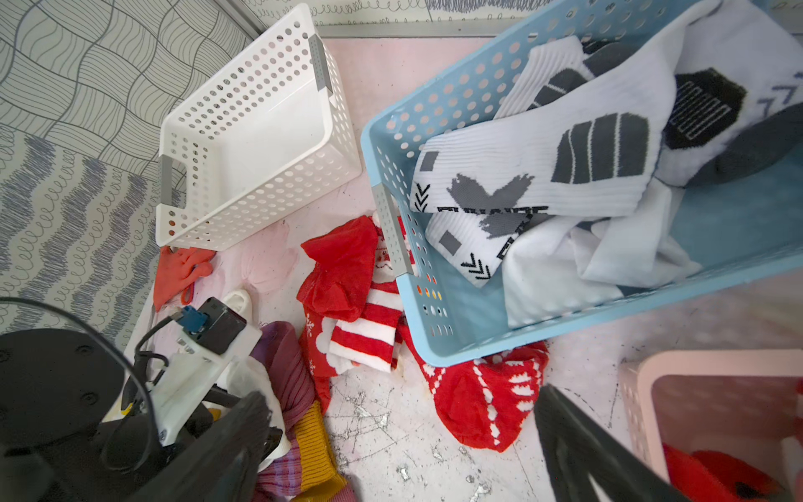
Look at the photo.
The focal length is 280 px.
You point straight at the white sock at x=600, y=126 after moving 5.2 inches to the right and 2.8 inches up.
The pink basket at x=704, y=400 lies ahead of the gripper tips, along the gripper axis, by 2.6 inches.
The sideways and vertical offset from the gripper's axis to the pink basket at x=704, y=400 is 8.2 inches to the right and 3.4 inches down.
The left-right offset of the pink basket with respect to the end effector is 8.2 inches to the right.
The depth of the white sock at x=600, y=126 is 7.2 inches.
